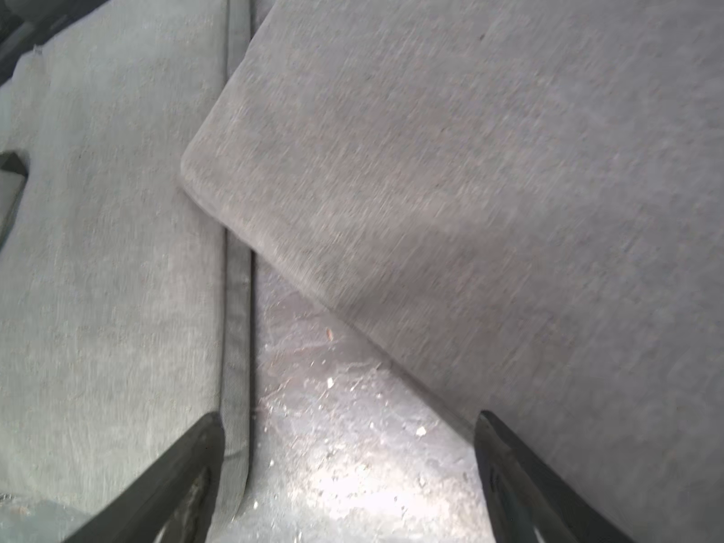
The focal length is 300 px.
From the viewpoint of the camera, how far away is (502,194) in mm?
119

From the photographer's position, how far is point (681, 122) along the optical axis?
0.335 feet

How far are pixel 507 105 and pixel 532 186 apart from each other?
3.3 centimetres

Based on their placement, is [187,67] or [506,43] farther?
[187,67]

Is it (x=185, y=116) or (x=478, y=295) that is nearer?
(x=478, y=295)

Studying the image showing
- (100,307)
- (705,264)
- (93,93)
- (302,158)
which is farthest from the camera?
(93,93)

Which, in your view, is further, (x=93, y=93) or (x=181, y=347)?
(x=93, y=93)

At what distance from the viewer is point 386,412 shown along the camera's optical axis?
161mm

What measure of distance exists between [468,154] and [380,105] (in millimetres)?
47

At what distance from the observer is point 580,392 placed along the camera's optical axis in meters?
0.10

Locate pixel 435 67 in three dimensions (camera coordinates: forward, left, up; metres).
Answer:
(0.133, -0.032, 0.083)

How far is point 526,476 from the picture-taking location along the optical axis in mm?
71

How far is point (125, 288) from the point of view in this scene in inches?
7.55

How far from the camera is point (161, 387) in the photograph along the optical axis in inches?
6.83

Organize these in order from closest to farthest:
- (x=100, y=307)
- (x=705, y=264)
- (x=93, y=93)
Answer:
(x=705, y=264), (x=100, y=307), (x=93, y=93)

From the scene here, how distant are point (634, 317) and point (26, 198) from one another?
432 mm

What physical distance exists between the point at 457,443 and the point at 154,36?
0.33 metres

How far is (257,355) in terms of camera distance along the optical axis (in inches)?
7.69

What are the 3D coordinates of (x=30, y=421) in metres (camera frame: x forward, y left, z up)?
(0.203, 0.229, -0.096)

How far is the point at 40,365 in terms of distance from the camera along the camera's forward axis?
204mm

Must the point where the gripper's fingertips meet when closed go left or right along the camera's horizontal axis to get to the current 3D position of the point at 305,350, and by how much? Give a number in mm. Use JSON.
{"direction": "left", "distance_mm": 31}

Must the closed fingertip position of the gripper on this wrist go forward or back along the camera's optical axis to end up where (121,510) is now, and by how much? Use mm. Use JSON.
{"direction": "back", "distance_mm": 35}

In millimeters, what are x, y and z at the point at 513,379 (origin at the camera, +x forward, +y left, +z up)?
(111, -54, -36)

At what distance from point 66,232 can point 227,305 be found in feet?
0.51

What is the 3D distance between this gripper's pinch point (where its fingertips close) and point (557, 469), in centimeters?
6.9

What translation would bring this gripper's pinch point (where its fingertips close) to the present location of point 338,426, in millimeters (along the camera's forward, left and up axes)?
(74, 10, -31)

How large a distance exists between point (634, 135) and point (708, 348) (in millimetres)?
67
